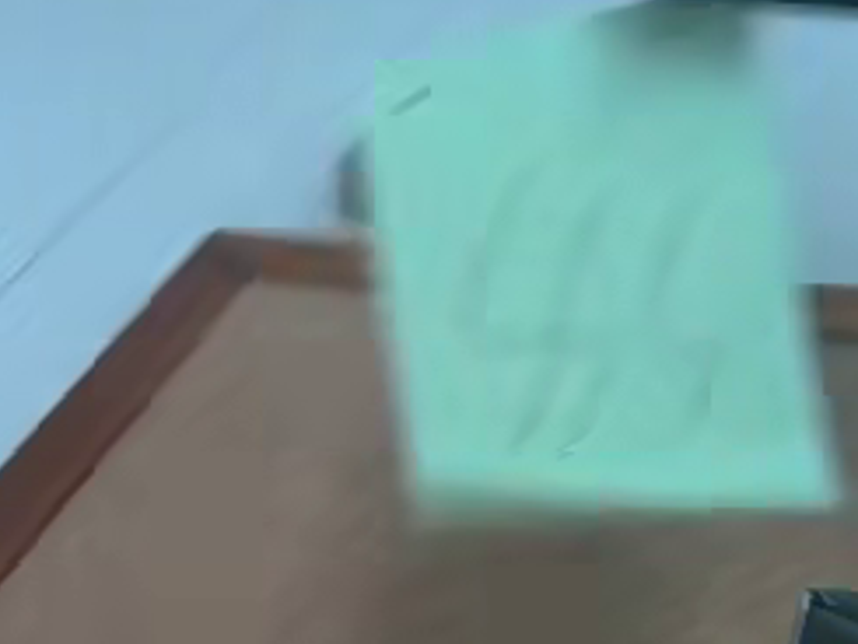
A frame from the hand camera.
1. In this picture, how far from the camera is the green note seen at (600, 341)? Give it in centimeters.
17.5 centimeters
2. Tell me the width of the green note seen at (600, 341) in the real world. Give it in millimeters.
50 millimeters
